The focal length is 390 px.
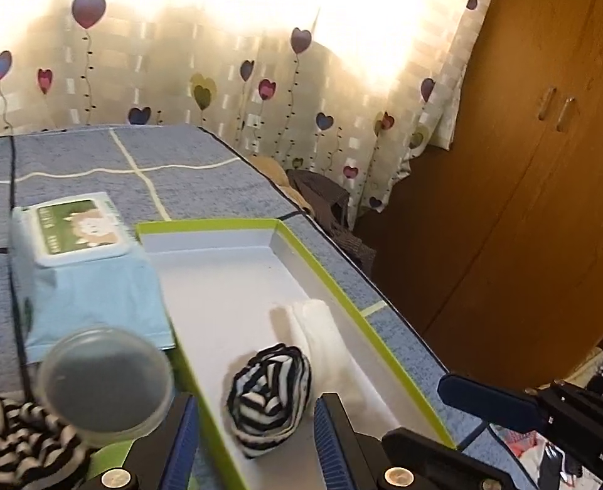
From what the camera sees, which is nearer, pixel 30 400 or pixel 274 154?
pixel 30 400

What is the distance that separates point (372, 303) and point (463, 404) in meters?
0.212

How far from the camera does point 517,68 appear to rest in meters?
0.814

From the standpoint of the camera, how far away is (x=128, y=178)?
1.467ft

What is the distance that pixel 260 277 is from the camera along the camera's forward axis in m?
0.366

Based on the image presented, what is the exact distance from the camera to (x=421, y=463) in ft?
0.402

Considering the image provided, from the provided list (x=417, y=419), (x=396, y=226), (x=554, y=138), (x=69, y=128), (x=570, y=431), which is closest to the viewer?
(x=570, y=431)

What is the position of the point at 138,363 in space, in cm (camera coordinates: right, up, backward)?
(-8.4, -6.0, -17.9)

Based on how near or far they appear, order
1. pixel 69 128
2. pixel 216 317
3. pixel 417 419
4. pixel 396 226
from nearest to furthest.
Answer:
1. pixel 417 419
2. pixel 216 317
3. pixel 69 128
4. pixel 396 226

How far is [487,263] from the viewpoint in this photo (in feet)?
3.125

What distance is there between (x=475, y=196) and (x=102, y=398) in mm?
1008

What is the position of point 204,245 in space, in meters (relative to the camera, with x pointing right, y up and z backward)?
(-0.093, 0.001, -0.368)

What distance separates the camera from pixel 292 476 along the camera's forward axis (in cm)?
20.9

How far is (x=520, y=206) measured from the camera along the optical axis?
86.7 cm

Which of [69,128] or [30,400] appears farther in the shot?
[69,128]

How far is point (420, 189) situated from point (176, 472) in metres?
1.095

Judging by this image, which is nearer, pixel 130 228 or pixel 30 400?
pixel 30 400

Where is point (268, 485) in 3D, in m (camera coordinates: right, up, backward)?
(-0.017, -0.143, -0.198)

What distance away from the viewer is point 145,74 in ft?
2.004

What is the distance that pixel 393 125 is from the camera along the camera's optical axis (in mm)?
967

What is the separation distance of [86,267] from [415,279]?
1.037 meters

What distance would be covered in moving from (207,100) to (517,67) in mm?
773

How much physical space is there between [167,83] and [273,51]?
0.810 feet
